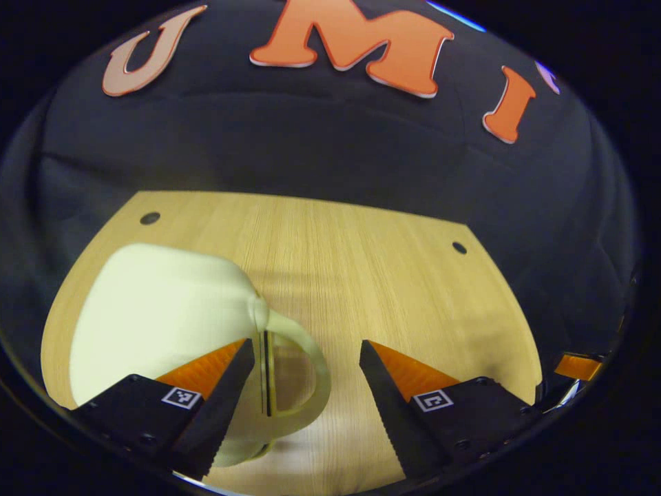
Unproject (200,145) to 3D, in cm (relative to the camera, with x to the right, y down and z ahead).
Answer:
(-27.9, -26.2, 37.2)

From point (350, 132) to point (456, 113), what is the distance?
0.263m

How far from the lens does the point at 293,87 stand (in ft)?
0.987

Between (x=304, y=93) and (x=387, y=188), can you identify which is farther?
(x=387, y=188)

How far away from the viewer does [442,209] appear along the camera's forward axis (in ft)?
2.035

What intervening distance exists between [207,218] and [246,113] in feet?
1.033

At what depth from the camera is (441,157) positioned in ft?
1.510

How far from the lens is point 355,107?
0.350m

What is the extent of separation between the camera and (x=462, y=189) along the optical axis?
55.3cm

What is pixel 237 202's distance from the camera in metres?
0.567

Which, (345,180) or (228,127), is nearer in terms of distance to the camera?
(228,127)

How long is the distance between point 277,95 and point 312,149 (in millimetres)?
159

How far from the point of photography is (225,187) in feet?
1.619

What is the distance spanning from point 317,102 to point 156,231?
50.9 centimetres

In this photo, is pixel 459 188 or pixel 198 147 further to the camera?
pixel 459 188

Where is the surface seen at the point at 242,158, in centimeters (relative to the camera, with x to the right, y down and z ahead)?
(-19.2, -23.0, 42.4)

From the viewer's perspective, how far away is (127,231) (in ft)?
1.321

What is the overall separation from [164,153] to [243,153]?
0.207 meters

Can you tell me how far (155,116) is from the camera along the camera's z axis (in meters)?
0.273

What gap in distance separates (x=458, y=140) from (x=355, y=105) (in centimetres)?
27.4

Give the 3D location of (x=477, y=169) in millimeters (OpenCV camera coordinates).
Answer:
(422, -251, 484)
